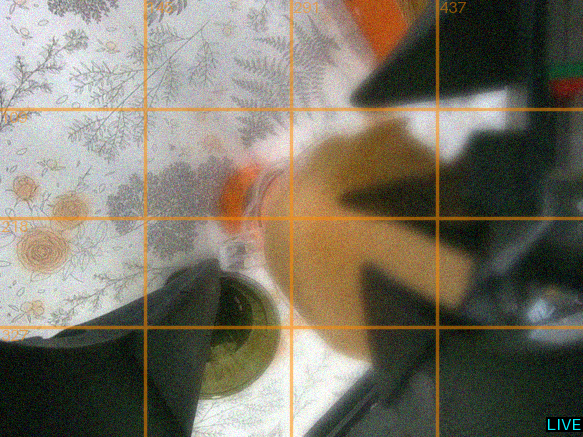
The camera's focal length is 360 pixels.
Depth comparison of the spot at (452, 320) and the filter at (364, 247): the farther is the filter at (364, 247).
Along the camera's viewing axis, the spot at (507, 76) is 6in out.
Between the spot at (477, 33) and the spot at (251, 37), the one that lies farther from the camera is the spot at (251, 37).
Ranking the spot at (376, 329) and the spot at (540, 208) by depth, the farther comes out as the spot at (376, 329).
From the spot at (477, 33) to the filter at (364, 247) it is 4in.
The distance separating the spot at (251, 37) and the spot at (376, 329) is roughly 13in.
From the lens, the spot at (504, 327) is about 20in away.
